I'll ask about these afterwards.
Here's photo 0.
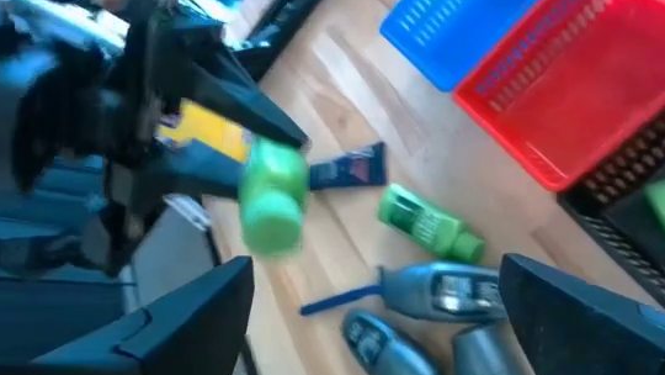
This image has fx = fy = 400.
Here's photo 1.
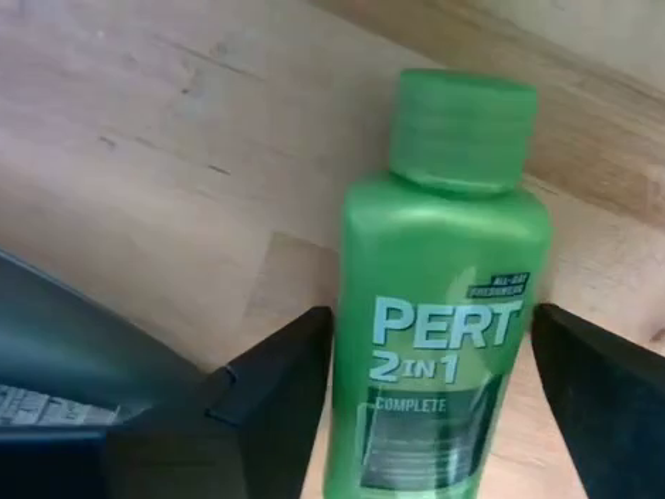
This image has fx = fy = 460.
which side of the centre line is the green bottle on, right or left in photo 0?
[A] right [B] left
[A]

